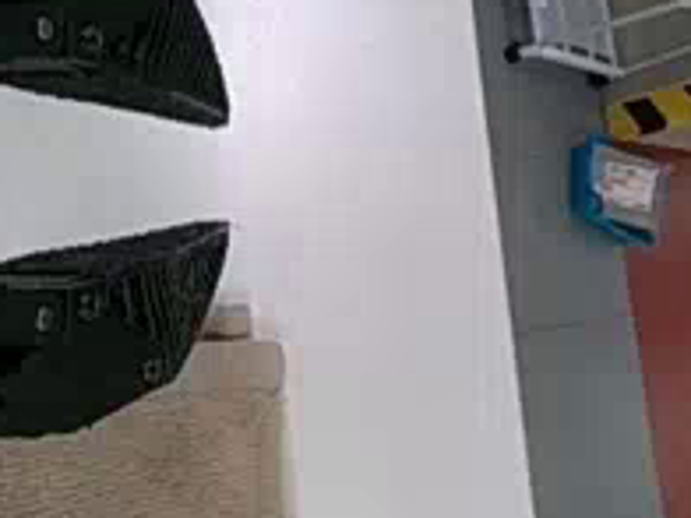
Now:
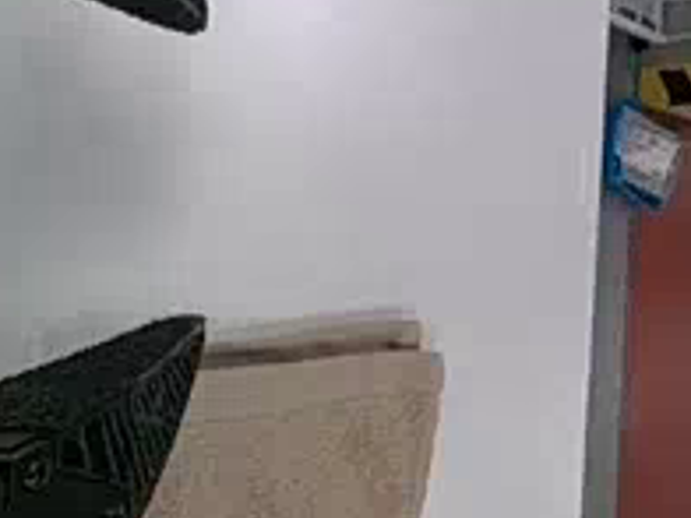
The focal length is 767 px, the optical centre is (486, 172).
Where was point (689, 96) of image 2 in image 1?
[658, 122]
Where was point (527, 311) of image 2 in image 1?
[409, 295]
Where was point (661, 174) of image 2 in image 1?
[645, 205]
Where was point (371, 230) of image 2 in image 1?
[164, 204]
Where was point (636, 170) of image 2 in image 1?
[618, 205]
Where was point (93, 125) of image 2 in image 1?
out of view
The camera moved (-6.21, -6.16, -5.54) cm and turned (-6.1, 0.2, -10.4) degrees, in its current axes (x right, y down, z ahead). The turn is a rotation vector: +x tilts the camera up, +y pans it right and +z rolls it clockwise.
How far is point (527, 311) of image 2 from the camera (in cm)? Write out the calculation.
Same point in image 1: (409, 295)
Lens distortion: small
With the camera's turn undone = (409, 295) rotated by (6.1, -0.2, 10.4) degrees = (394, 197)
Shift in x = 394 - 527 = -133 px
Pixels from centre = 394 - 486 = -92 px
Depth = (focal length * move right - pixels from centre * move ahead) / shift = (767 * (-6.21) - (-92) * (-5.54)) / (-133) = (-4763.07 - 509.68) / (-133) = -5272.75 / (-133) = 39.6 cm
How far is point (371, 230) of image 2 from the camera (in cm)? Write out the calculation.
Same point in image 1: (164, 204)
Lens distortion: small
With the camera's turn undone = (164, 204) rotated by (6.1, -0.2, 10.4) degrees = (166, 63)
Shift in x = 166 - 371 = -205 px
Pixels from centre = 166 - 486 = -320 px
Depth = (focal length * move right - pixels from centre * move ahead) / shift = (767 * (-6.21) - (-320) * (-5.54)) / (-205) = (-4763.07 - 1772.8) / (-205) = -6535.87 / (-205) = 31.9 cm
